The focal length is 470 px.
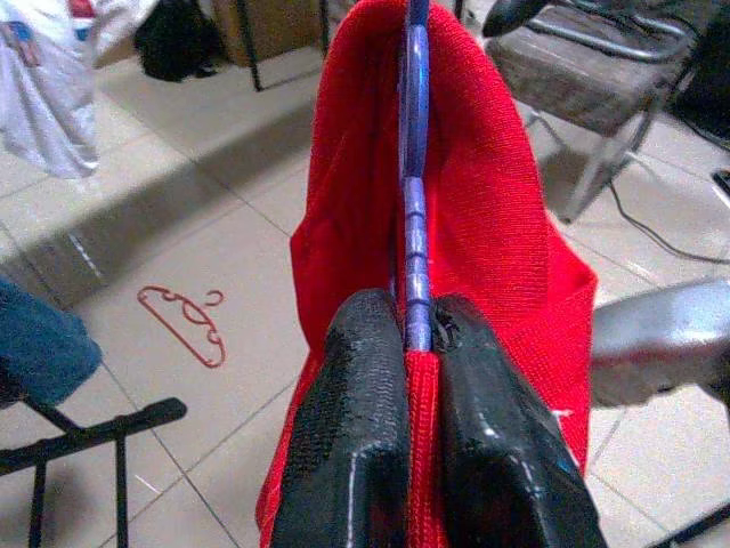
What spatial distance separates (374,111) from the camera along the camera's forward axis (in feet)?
0.431

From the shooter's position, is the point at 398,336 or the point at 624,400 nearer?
the point at 398,336

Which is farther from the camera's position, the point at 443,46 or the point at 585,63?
the point at 585,63

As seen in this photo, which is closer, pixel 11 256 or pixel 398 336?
pixel 398 336

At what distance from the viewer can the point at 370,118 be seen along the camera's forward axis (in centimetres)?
13.2

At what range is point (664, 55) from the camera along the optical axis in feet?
3.312

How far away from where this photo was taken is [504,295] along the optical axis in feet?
0.364

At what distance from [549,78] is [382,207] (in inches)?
40.89

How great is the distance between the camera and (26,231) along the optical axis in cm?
118.8

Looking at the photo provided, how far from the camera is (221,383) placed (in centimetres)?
95.2

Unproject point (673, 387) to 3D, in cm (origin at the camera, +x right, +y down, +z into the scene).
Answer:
(25.5, 9.5, 38.7)

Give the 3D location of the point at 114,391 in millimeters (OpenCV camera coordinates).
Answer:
(-514, 235, 928)

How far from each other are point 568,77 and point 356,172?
1026mm

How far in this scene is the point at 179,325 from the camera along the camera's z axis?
1.026 m

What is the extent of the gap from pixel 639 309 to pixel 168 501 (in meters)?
0.820

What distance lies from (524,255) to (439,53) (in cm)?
5.1

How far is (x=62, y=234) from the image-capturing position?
1.183 m

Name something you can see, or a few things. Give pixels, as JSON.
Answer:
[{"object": "small red hanger", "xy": [183, 323]}]
